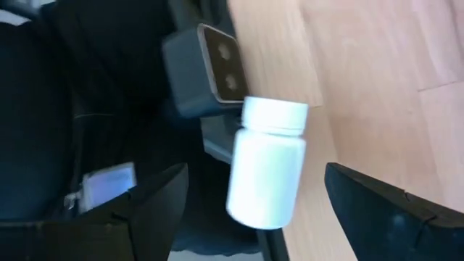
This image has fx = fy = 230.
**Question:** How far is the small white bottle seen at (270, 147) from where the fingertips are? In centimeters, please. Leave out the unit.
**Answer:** 1.3

